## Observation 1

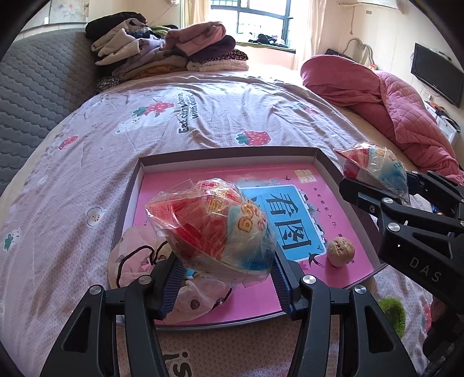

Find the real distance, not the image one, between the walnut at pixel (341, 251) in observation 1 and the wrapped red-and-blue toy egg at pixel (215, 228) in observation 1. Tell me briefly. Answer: ~6.0 inches
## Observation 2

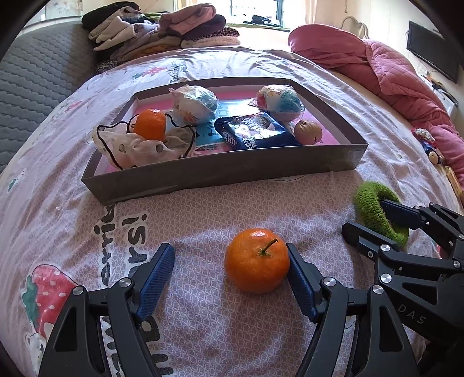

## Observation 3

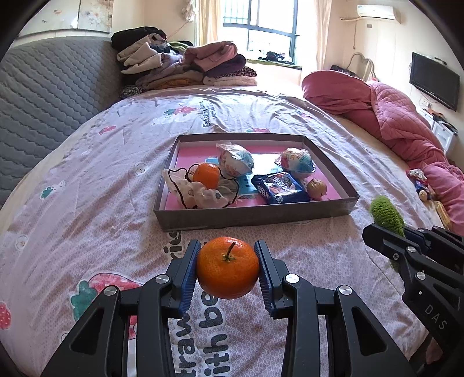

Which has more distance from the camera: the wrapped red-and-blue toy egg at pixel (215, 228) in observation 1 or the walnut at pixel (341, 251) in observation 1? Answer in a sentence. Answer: The walnut lies farther out.
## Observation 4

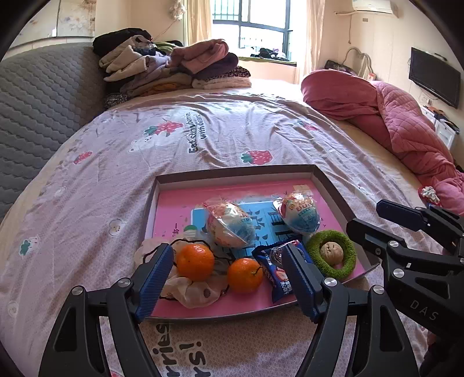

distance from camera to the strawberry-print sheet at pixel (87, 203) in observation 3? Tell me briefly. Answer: 9.4 inches or so.
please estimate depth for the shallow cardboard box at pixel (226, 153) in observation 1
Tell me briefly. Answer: Around 10.5 inches.
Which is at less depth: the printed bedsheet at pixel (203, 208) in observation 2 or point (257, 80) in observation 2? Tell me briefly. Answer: the printed bedsheet at pixel (203, 208) in observation 2
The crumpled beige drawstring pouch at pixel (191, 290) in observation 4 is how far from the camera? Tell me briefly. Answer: 5.9 inches, roughly.
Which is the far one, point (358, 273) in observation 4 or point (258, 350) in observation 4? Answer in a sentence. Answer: My answer is point (358, 273) in observation 4.
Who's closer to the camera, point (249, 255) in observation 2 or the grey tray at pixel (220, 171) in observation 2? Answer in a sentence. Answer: The closer one is point (249, 255) in observation 2.
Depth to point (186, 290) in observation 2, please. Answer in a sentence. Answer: The camera is 4.0 inches from point (186, 290) in observation 2.
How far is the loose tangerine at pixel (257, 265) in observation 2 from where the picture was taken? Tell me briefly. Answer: Around 3.4 inches.
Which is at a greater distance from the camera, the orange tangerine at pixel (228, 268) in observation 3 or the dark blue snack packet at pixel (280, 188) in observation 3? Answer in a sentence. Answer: The dark blue snack packet, it's more distant.
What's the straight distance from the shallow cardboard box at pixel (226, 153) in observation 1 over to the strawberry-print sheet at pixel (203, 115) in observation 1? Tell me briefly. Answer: Just about 7.3 inches.
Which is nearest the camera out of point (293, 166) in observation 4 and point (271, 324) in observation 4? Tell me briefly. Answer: Going with point (271, 324) in observation 4.
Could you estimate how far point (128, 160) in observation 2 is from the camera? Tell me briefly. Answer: About 5.6 inches from the camera.
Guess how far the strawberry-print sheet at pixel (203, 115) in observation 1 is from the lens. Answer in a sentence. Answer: The camera is 15.3 inches from the strawberry-print sheet at pixel (203, 115) in observation 1.
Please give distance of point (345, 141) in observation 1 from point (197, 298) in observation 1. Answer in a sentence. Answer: I get 18.5 inches.
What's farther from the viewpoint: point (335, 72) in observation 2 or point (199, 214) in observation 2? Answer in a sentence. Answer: Point (335, 72) in observation 2 is further.
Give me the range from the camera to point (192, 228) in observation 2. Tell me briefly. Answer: Roughly 5.2 inches from the viewpoint.
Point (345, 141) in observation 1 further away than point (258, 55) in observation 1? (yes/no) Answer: No.
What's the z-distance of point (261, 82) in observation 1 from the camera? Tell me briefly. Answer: Maybe 23.8 inches.
